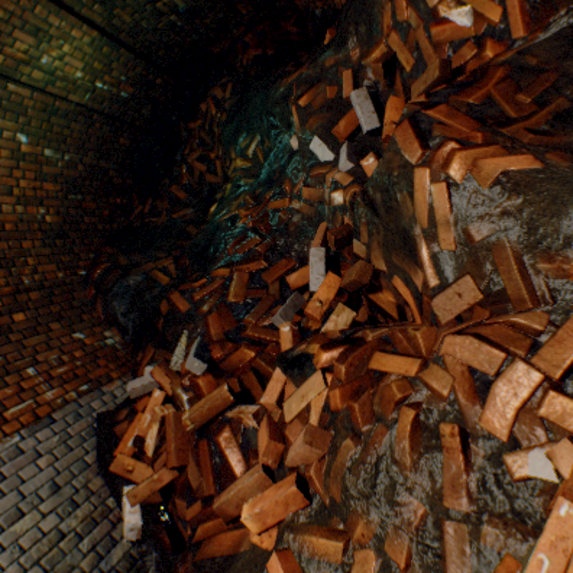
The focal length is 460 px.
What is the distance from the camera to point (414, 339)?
219cm

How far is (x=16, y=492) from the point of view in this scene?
3357 millimetres

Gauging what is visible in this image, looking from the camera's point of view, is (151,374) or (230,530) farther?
(151,374)

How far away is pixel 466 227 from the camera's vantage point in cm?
198

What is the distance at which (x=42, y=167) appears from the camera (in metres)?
5.22

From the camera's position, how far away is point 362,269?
2618 mm

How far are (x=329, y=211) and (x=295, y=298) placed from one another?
703 millimetres

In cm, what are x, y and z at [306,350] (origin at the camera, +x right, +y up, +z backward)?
(12, -34, -258)

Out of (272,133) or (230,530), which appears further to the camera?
(272,133)

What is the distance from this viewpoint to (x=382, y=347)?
225cm

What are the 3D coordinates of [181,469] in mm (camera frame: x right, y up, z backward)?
(-627, -1097, -3022)

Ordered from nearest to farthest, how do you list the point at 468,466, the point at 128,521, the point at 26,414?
the point at 468,466, the point at 128,521, the point at 26,414

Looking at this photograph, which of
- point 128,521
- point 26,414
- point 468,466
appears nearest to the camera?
point 468,466

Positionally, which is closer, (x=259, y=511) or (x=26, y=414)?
(x=259, y=511)

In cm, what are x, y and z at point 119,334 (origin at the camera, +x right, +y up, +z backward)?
(-186, -51, -544)

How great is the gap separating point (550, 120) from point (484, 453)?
145 cm

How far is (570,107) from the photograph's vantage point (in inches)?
75.5

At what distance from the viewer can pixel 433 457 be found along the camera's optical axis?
1752 millimetres

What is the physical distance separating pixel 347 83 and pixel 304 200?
98 cm

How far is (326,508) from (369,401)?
1.63 feet

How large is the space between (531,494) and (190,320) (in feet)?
8.48

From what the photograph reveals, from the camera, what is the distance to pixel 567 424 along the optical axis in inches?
61.7

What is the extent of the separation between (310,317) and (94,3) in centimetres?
400
